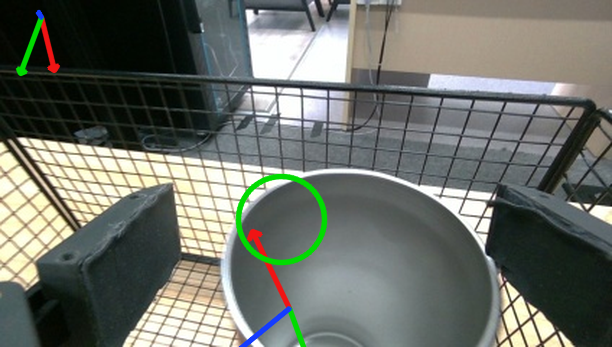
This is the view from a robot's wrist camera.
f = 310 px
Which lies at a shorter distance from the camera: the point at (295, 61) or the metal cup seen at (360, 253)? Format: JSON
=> {"result": "metal cup seen at (360, 253)"}
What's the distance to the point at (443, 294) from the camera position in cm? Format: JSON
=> {"result_cm": 12.1}
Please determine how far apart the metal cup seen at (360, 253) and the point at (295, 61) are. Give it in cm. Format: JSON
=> {"result_cm": 233.0}
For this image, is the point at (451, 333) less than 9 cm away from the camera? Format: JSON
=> {"result": false}
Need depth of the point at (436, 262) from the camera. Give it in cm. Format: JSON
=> {"result_cm": 12.7}
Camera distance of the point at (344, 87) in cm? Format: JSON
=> {"result_cm": 14.1}
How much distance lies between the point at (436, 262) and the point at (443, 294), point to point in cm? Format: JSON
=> {"result_cm": 1.2}
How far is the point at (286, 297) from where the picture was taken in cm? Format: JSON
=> {"result_cm": 14.6}
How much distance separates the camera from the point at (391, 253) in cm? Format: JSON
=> {"result_cm": 14.5}
